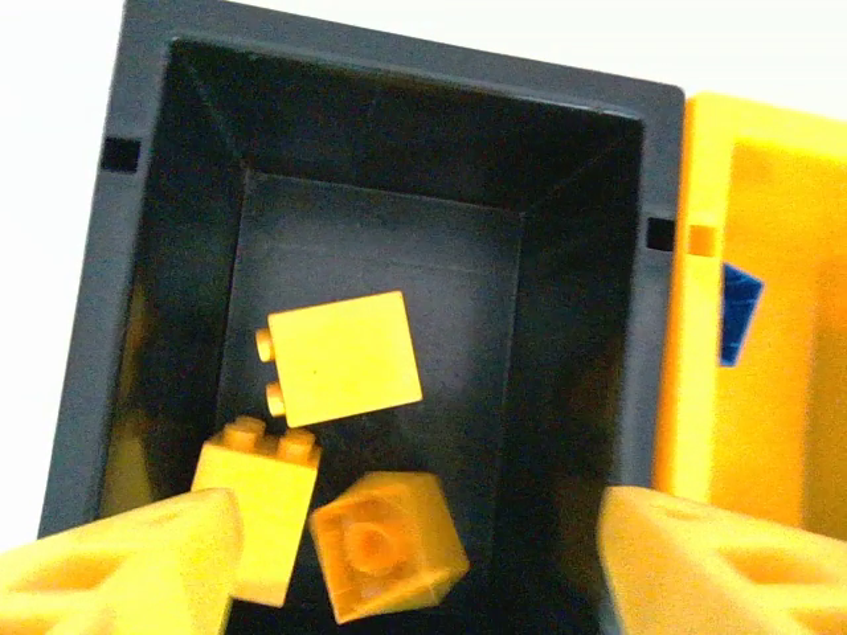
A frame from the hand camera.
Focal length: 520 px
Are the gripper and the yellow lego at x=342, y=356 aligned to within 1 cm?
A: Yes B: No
B: No
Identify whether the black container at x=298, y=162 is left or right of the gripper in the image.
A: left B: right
A: left
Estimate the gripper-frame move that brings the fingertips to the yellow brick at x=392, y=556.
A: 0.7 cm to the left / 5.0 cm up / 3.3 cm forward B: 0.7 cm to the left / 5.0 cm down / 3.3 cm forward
B: 0.7 cm to the left / 5.0 cm down / 3.3 cm forward
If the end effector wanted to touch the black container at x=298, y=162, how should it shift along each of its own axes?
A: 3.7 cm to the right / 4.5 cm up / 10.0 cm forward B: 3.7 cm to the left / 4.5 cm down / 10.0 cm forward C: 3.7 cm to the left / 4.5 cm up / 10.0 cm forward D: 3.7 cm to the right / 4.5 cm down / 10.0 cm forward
C: 3.7 cm to the left / 4.5 cm up / 10.0 cm forward
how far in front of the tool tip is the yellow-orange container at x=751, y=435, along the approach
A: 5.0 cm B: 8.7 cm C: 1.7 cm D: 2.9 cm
B: 8.7 cm
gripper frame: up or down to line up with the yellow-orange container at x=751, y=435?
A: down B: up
A: down
